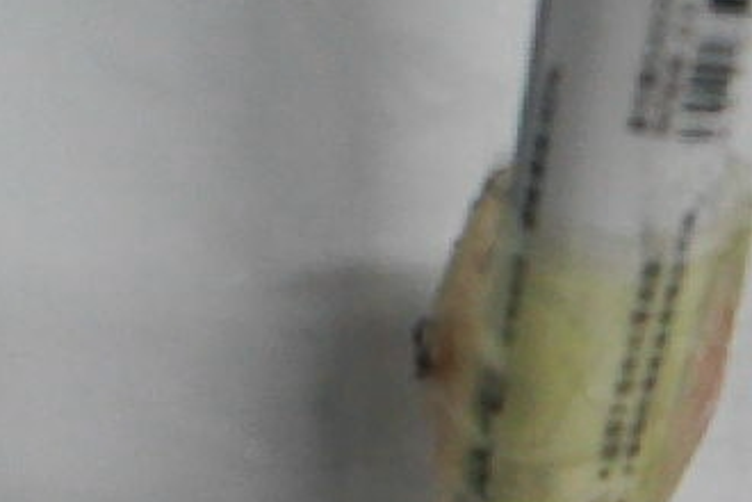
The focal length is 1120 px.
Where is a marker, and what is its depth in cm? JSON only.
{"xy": [577, 336], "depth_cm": 7.9}
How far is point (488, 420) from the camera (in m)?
0.09
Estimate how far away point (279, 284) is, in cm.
12.5
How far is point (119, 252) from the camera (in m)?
0.12
